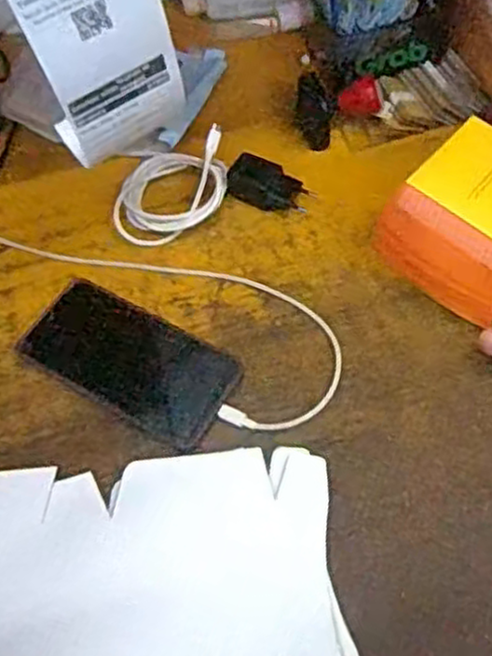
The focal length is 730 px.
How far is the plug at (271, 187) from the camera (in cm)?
63.1
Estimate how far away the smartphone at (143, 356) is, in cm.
55.8
